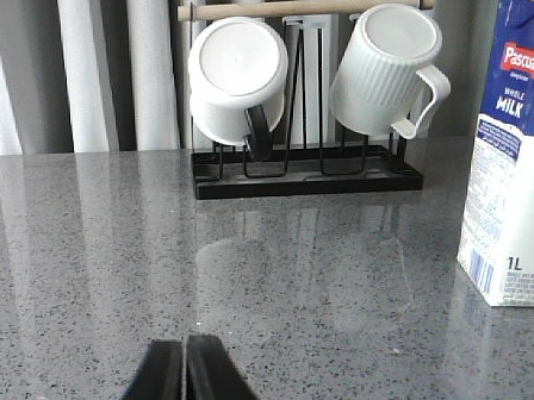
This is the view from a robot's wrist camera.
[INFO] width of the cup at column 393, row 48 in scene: 98 mm
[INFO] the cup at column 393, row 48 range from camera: 508 mm
